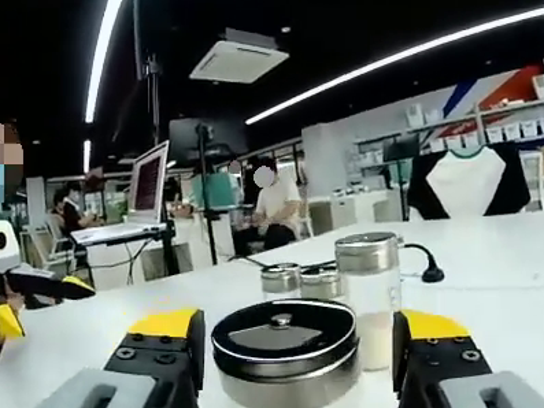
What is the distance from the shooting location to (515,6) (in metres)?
1.982

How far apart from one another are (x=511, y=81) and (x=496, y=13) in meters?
1.632

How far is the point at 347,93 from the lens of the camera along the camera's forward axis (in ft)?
16.910

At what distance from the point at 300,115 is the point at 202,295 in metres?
5.559

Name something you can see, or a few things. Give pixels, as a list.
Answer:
- seasoning bottle (285, 403)

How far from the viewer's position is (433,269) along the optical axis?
39.2cm

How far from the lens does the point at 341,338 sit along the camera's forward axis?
0.084 meters

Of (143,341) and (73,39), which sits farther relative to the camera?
(73,39)

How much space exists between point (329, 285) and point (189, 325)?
7.65 inches

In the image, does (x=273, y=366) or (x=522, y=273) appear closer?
(x=273, y=366)

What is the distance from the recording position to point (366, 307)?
0.216 m

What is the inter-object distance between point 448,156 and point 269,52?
2.708 meters

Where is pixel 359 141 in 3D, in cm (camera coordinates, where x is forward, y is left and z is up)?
(524.8, -167.3, 119.0)

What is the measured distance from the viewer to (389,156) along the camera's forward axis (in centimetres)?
385.7

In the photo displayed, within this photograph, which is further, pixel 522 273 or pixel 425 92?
pixel 425 92

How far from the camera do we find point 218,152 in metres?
2.201

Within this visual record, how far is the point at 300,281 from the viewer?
277 mm

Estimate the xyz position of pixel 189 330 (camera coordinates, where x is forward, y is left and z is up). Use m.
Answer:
(0.087, 0.028, -0.042)
